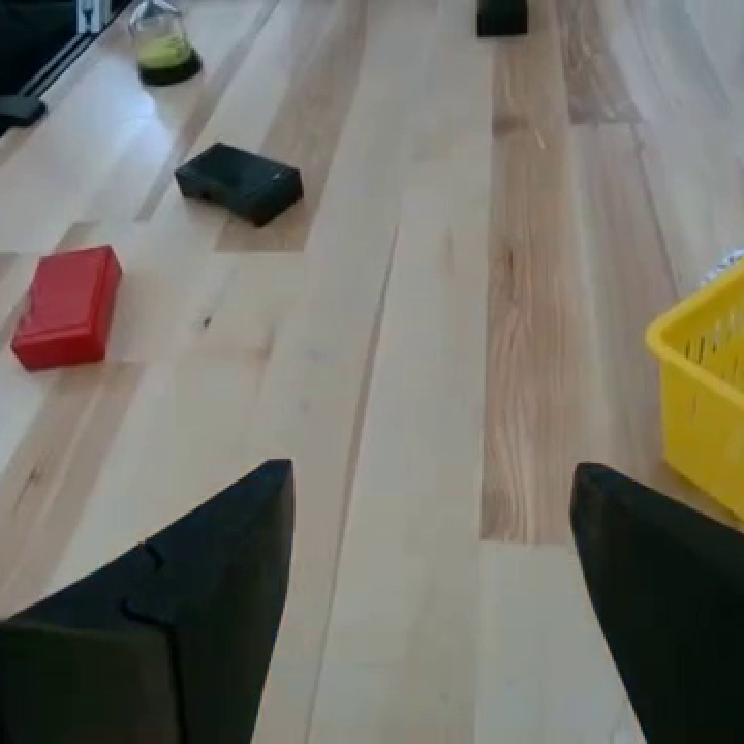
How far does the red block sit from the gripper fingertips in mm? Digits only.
224
